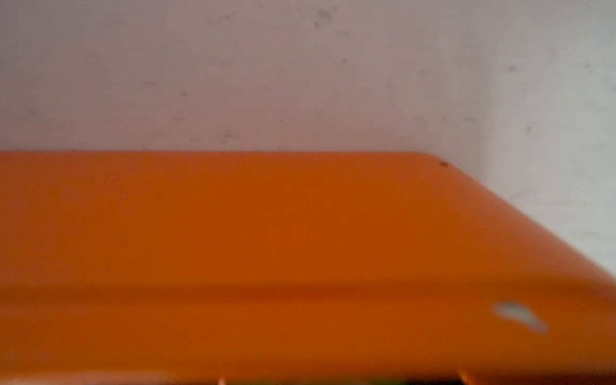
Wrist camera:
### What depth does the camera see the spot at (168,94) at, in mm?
Around 77 mm.

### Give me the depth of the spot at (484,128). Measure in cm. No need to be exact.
Around 9 cm.

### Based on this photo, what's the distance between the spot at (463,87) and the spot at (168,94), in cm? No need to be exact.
Around 7 cm.

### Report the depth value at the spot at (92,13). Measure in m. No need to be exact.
Around 0.07 m.

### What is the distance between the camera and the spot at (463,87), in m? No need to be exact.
Around 0.08 m.

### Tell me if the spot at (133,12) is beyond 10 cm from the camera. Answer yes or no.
No.

